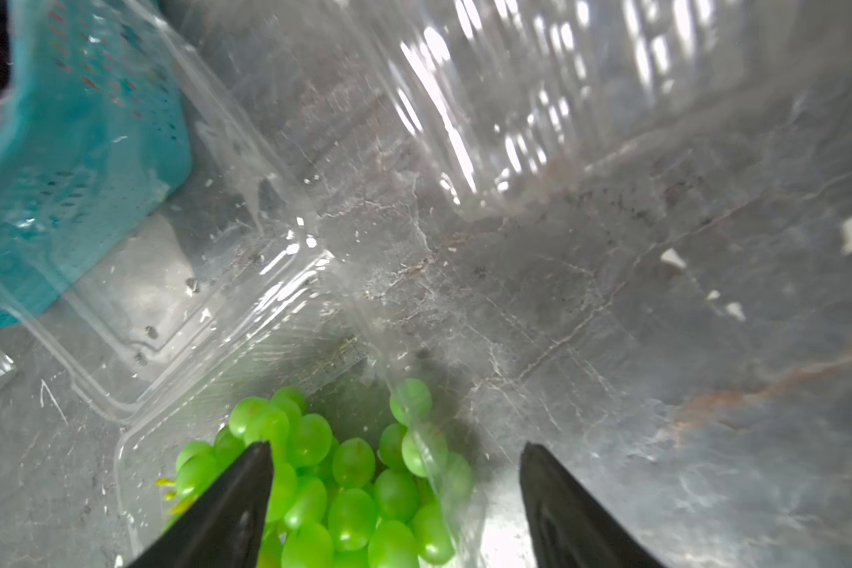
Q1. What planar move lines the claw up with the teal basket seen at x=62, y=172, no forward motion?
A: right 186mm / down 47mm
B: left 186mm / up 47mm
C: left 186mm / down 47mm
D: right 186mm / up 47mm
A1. B

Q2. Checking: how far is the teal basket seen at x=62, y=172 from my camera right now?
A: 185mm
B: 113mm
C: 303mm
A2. A

